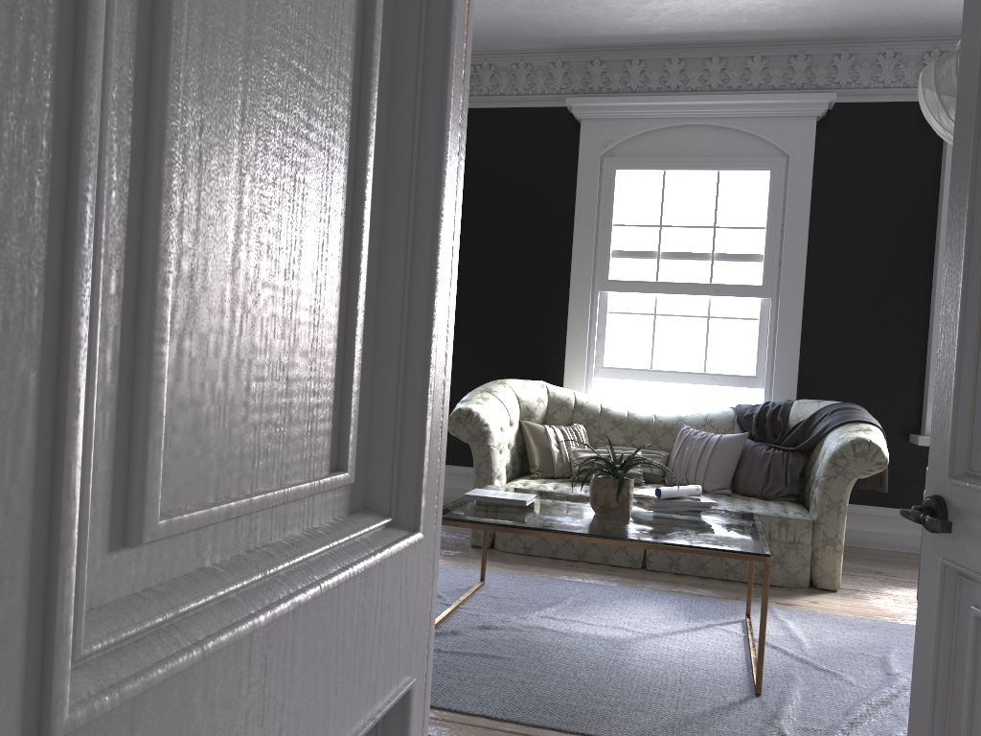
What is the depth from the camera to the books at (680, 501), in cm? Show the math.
Edge pixels: (651, 499), (716, 502)
Actual span parallel to the image plane ≈ 32.6 cm
Span in the image = sqrt((716 - 651)^2 + (502 - 499)^2) = 65 px
Focal length ≈ 850 px
Distance from the camera = focal length * actual span / span in the image = 850 * 32.6 / 65 = 426.3 cm
